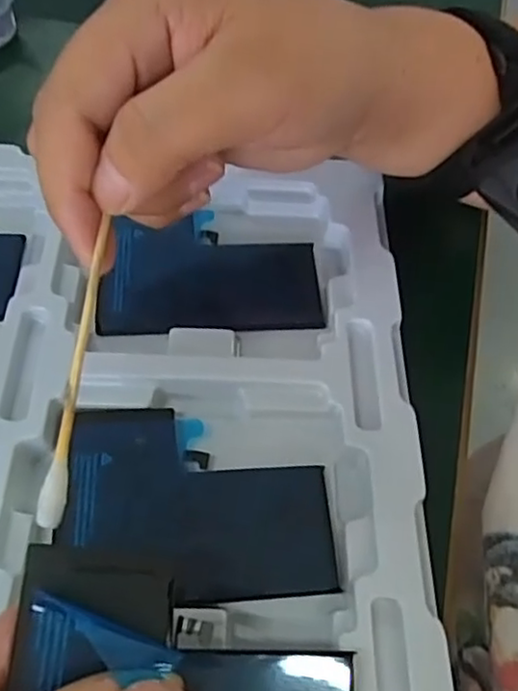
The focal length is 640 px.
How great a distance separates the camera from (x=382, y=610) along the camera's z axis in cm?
19.4

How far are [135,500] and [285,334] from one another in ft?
0.284

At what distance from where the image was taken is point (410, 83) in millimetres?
211

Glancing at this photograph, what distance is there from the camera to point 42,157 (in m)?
0.171

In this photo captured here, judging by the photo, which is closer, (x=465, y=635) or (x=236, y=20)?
(x=236, y=20)

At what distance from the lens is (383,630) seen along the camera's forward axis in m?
0.191

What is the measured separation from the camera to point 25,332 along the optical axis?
244 mm

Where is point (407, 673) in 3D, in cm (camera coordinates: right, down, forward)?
(4.3, 9.3, 18.7)

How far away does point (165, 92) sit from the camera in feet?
0.527

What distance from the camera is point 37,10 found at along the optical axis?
387mm

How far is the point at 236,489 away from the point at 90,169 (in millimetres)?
113

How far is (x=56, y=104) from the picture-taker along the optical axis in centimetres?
16.6

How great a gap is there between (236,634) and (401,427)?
0.284 ft

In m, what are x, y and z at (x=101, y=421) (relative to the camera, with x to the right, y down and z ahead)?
(-0.056, 0.026, 0.227)

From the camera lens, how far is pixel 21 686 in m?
0.163

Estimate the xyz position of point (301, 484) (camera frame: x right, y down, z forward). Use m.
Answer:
(0.014, 0.047, 0.220)

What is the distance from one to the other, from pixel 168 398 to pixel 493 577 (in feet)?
0.447

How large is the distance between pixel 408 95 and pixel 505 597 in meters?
0.179
